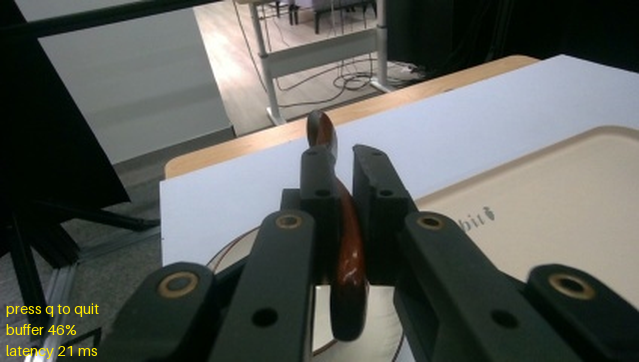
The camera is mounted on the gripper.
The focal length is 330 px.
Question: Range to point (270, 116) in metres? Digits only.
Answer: 2.08

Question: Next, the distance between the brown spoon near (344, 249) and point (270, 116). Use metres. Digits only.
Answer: 2.06

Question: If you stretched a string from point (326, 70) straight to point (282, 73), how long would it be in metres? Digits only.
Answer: 0.87

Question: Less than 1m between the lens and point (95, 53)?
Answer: No

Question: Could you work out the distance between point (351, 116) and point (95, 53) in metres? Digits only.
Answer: 1.42

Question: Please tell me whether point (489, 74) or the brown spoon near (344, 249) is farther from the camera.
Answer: point (489, 74)

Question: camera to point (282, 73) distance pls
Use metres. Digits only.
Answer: 1.91

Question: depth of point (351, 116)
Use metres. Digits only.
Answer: 0.60

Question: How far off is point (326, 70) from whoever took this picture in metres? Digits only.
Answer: 2.69

